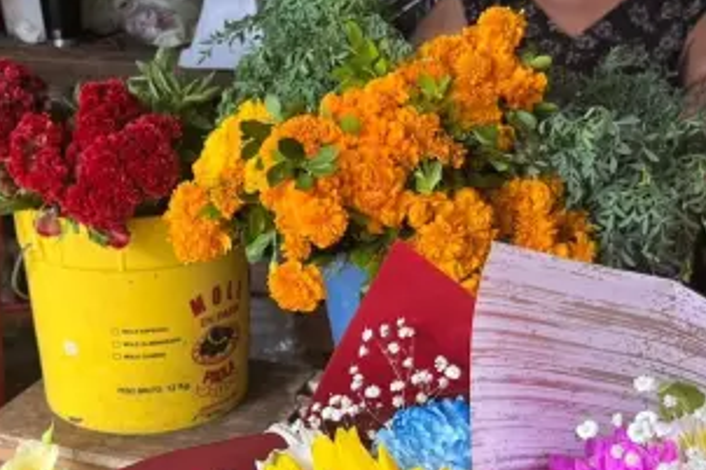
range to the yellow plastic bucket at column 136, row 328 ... 2.73 metres
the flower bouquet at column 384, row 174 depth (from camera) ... 2.39 metres
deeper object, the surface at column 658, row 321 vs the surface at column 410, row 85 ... The surface at column 410, row 85
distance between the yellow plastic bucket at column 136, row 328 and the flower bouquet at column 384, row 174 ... 0.48 metres
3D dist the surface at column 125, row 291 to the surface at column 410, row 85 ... 0.48 metres
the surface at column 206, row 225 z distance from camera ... 2.53 metres
